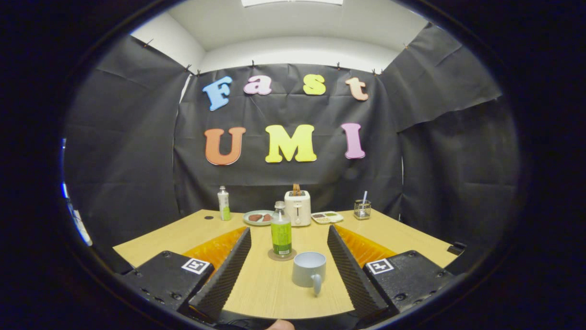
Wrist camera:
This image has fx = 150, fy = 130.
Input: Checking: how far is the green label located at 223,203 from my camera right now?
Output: That's 29.5 in.
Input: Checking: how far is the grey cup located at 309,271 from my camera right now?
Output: That's 9.5 in.
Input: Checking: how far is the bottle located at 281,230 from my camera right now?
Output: That's 16.0 in.
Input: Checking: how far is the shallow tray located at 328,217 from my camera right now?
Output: That's 30.2 in.
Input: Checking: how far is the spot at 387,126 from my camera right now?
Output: That's 41.4 in.
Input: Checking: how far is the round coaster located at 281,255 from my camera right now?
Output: That's 16.0 in.
